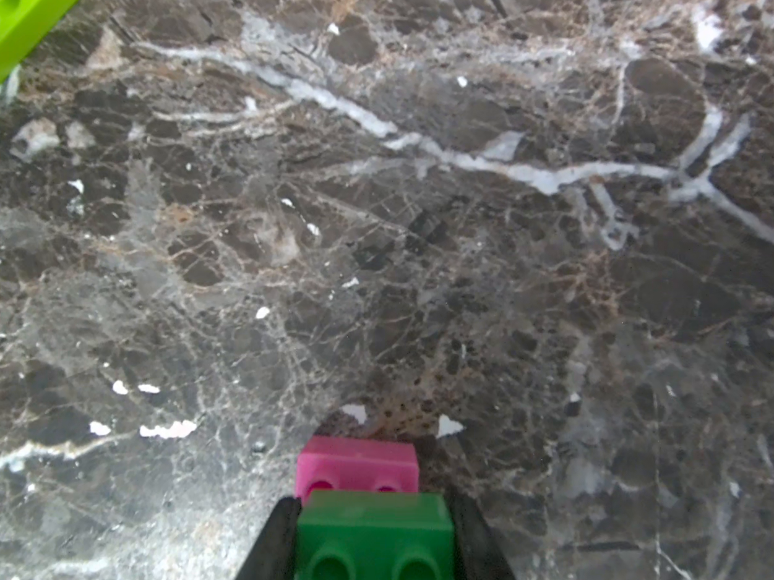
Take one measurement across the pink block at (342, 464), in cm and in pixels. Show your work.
Real size ≈ 3.1 cm
Edge pixels: (297, 468), (416, 460)
Size in pixels = √((416 − 297)² + (468 − 460)²) = 119 px
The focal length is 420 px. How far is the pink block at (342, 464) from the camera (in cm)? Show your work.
Depth = focal length × real size / size in pixels = 420 × 3.1 / 119 = 10.9 cm
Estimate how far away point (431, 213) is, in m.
0.133
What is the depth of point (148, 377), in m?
0.131
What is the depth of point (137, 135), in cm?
14.0
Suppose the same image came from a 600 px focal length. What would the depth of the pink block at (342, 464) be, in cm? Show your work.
Depth = focal length × real size / size in pixels = 600 × 3.1 / 119 = 15.6 cm
